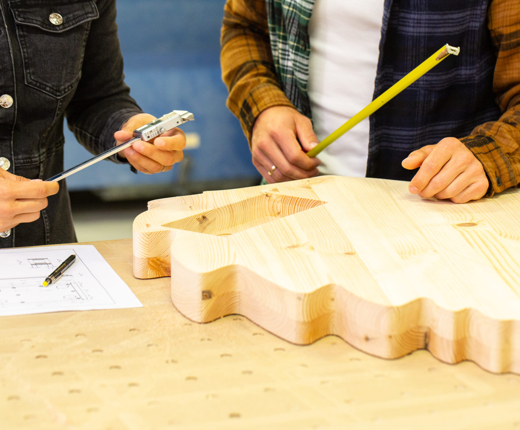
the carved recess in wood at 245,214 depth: 88 centimetres
